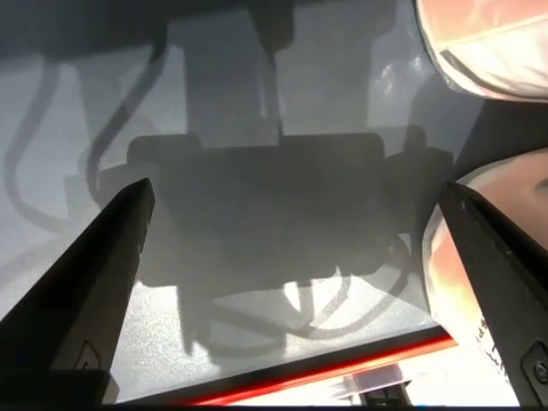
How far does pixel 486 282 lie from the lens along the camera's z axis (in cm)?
10.1

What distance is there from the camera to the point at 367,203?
14.7cm

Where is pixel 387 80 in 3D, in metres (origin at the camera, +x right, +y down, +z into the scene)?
(0.042, -0.046, 0.140)

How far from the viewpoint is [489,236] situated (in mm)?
98

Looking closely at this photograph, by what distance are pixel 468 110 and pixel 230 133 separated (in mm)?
93

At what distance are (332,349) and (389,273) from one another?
0.132 ft

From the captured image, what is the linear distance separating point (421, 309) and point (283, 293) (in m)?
0.06

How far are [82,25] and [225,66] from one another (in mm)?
47

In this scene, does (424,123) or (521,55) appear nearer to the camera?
(521,55)

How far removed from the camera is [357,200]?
0.15 meters

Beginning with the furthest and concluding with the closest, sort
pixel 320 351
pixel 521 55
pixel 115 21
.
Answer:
pixel 320 351, pixel 115 21, pixel 521 55

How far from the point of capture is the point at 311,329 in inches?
6.00

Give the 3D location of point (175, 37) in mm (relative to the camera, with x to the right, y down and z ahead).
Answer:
(-33, -57, 126)

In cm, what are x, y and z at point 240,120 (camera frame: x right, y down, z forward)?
(-1.2, -3.0, 13.5)

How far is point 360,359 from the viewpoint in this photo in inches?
6.33

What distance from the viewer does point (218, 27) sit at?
0.13m

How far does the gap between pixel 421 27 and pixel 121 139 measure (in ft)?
0.37

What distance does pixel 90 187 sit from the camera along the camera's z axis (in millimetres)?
131

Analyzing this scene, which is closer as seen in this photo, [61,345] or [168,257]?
[61,345]

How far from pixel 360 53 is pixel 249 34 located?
4.1 centimetres

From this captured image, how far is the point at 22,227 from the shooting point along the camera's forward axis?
130 mm

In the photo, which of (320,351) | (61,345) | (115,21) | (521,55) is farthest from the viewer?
(320,351)
